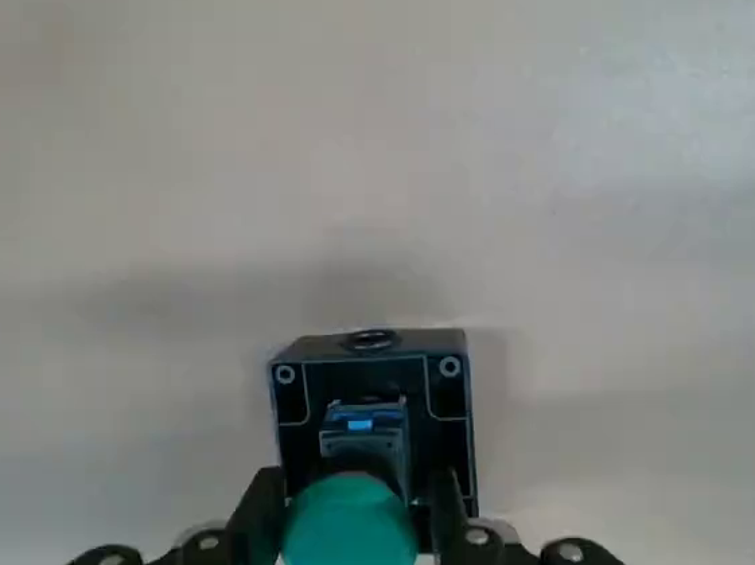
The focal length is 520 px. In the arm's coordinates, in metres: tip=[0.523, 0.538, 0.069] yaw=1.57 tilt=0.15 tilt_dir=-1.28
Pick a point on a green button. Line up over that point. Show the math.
Green button: at (351, 541)
Going straight down, the gripper lands at: (359, 486)
Error right in the image ~ 0.003 m
Error up in the image ~ -0.003 m
Image right, in the arm's axes = (cos(yaw), sin(yaw)) = (cos(1.57), sin(1.57)) = (0.001, 1.000)
Image up, in the arm's axes = (-sin(yaw), cos(yaw)) = (-1.000, 0.001)
Move = error right * image right + error up * image up = 0.003 * (0.001, 1.000) + (-0.003) * (-1.000, 0.001) = (0.003, 0.003) m
Goal = tip + move = (0.523, 0.538) + (0.003, 0.003) = (0.526, 0.541) m
Distance to move = sqrt(0.003**2 + 0.003**2) = 0.004 m
Already lined up (within 0.02 m)? 0.004 < 0.02, so yes
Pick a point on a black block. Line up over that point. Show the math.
Black block: at (373, 370)
Going straight down, the gripper lands at: (359, 486)
Error right in the image ~ 0.000 m
Error up in the image ~ 0.027 m
Image right, in the arm's axes = (cos(yaw), sin(yaw)) = (cos(1.57), sin(1.57)) = (0.001, 1.000)
Image up, in the arm's axes = (-sin(yaw), cos(yaw)) = (-1.000, 0.001)
Move = error right * image right + error up * image up = 0.000 * (0.001, 1.000) + 0.027 * (-1.000, 0.001) = (-0.027, 0.000) m
Goal = tip + move = (0.523, 0.538) + (-0.027, 0.000) = (0.496, 0.538) m
Distance to move = sqrt((-0.027)**2 + 0.000**2) = 0.027 m
Already lined up (within 0.02 m)? 0.027 >= 0.02, so no
